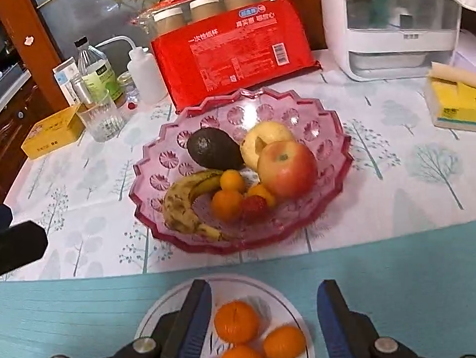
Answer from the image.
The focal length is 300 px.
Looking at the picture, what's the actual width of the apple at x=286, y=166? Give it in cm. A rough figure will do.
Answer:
7 centimeters, roughly.
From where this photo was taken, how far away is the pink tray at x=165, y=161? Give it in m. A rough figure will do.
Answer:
The camera is 0.41 meters from the pink tray at x=165, y=161.
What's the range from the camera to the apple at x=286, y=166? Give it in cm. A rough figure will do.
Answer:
The depth is 32 centimeters.
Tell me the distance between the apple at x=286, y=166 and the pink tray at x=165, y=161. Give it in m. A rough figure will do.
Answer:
~0.19 meters
